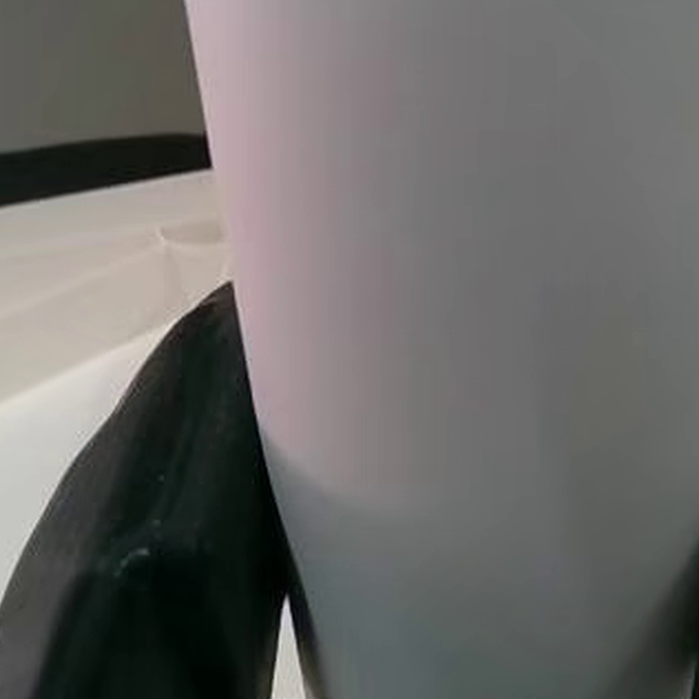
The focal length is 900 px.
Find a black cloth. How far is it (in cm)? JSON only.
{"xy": [175, 514], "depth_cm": 5.8}
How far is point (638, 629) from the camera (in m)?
0.07
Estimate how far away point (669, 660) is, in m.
0.07
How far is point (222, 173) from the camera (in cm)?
6.2
